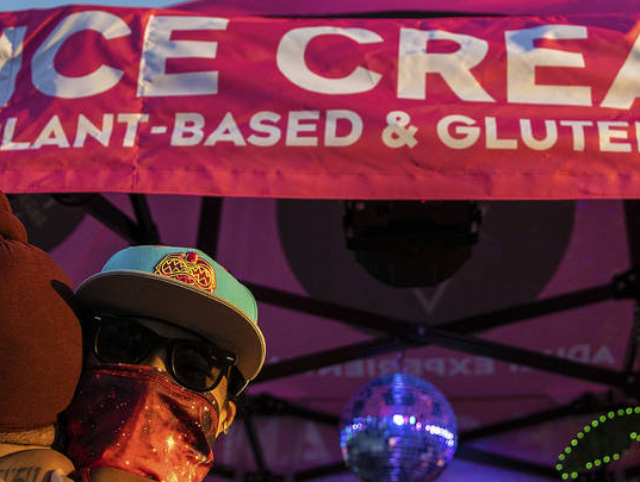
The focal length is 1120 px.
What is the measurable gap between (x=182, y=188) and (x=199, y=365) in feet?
3.33

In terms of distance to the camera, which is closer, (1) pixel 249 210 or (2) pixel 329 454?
(1) pixel 249 210

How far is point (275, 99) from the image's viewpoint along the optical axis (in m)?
2.92

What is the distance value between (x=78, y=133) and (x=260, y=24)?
0.57 metres

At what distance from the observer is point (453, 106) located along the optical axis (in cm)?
289

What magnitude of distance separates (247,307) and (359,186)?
3.22ft

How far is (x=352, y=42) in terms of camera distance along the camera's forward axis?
2994 mm

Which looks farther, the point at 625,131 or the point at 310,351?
the point at 310,351

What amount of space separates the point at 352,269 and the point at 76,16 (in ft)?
7.96

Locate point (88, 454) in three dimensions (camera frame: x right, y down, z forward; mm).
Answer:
(-353, 325, 1676)

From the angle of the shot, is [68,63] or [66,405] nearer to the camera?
[66,405]

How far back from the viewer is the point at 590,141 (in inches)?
112

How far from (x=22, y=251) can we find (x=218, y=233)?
318 cm

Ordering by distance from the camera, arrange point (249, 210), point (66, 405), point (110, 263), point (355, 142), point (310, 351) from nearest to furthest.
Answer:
1. point (66, 405)
2. point (110, 263)
3. point (355, 142)
4. point (249, 210)
5. point (310, 351)

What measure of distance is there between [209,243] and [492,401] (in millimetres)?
2593

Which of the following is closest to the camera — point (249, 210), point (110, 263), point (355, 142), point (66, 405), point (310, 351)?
point (66, 405)

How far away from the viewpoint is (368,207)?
4064 millimetres

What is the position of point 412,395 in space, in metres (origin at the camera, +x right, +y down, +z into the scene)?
(0.42, 0.70, 5.09)

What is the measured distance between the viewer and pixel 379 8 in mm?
3709

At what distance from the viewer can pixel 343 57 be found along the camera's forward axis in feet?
9.78

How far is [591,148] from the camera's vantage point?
284cm

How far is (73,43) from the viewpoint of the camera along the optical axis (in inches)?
118

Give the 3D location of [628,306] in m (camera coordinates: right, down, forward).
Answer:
(1.47, 0.32, 5.46)
